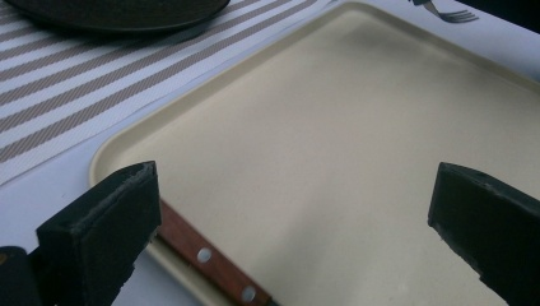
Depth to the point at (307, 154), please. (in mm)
197
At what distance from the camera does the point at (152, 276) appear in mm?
134
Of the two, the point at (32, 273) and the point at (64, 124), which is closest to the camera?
point at (32, 273)
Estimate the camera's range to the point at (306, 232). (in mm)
160
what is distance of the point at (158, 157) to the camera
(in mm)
173
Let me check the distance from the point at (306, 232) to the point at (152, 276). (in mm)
84
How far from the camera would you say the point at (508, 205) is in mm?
64
